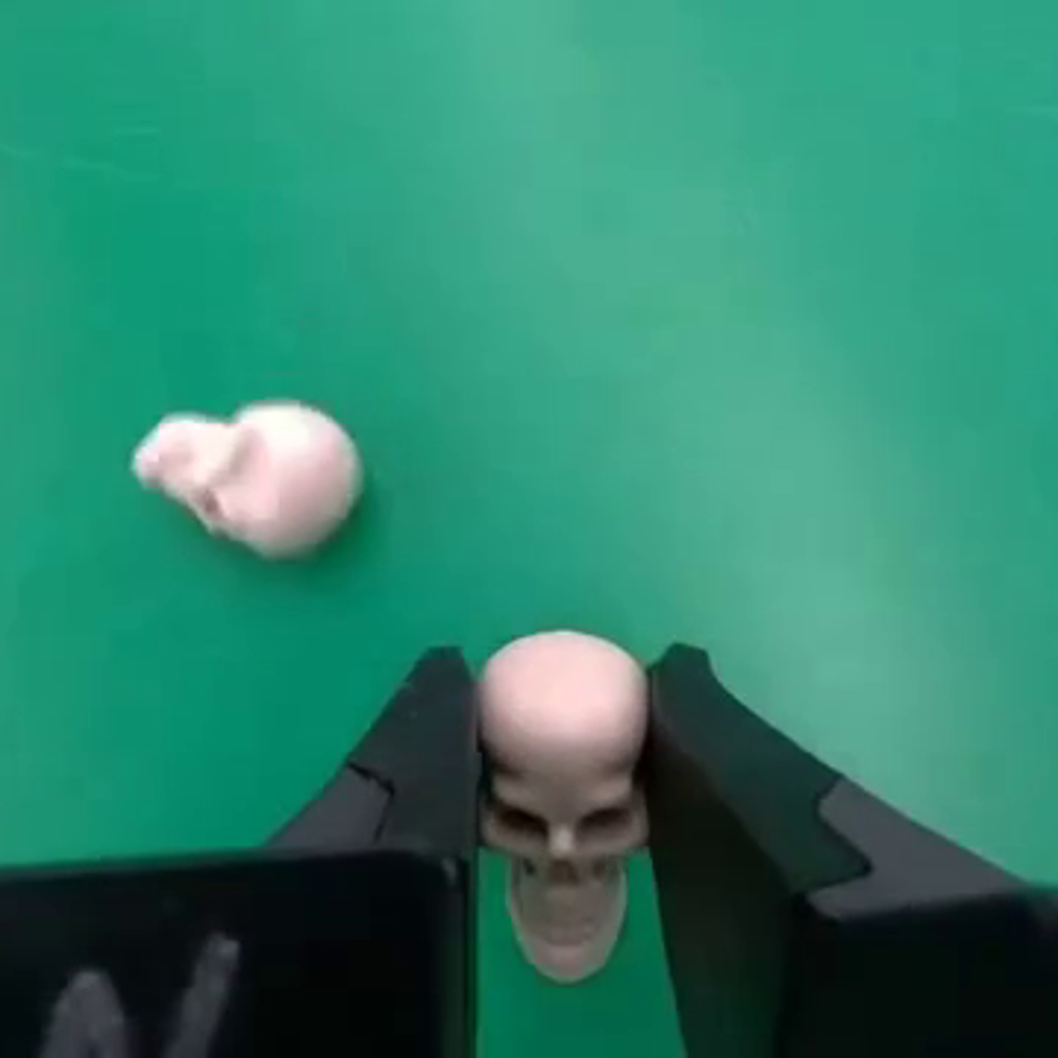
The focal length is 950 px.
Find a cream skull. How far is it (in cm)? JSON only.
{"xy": [263, 471], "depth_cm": 13.6}
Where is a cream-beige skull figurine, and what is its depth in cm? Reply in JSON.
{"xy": [562, 686], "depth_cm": 9.3}
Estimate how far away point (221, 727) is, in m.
0.143
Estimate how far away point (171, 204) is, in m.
0.179
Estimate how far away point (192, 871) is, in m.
0.036
